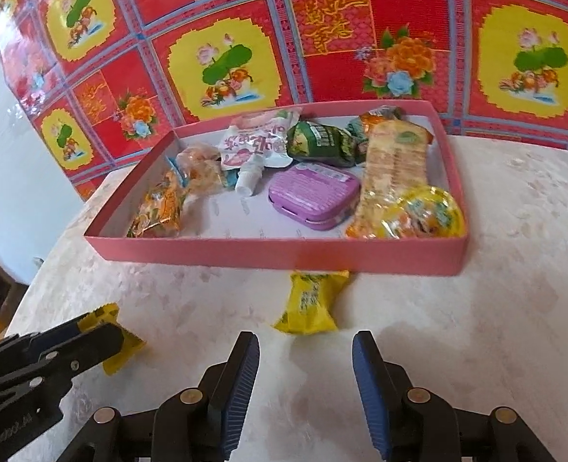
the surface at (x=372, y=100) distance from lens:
10 inches
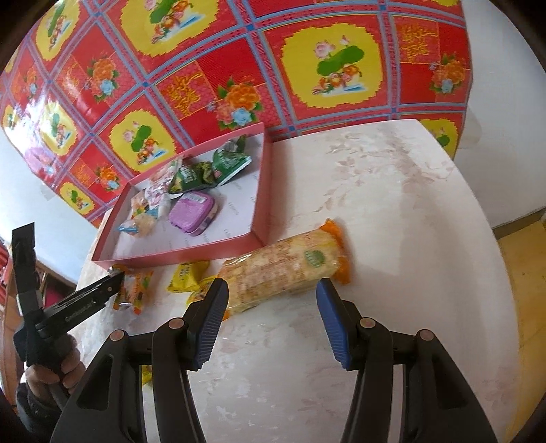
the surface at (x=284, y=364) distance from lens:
5 inches
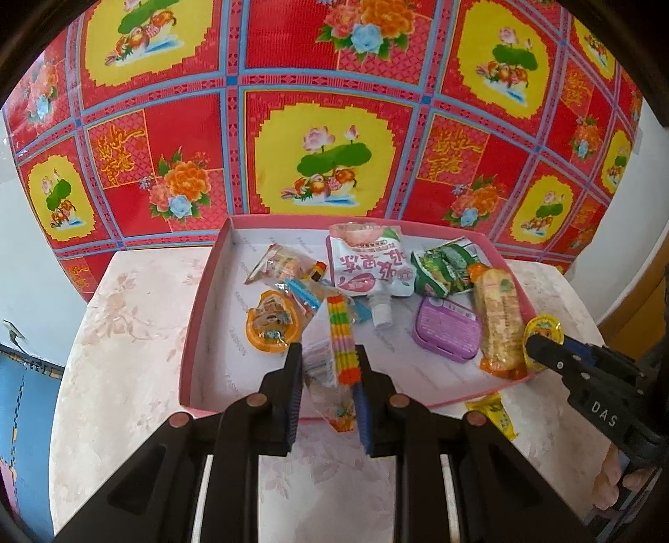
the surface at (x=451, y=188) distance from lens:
8 inches
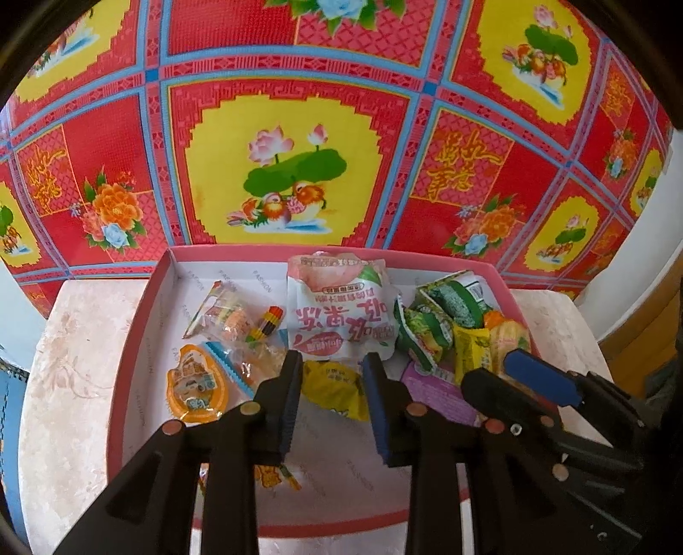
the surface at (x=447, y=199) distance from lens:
6 inches
